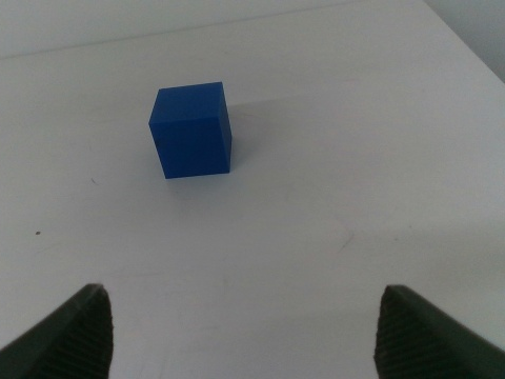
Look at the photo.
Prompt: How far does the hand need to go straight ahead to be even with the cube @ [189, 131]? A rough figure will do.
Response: 0.23 m.

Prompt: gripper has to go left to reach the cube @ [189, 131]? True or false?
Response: True.

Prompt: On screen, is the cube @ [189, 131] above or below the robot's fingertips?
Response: Above.

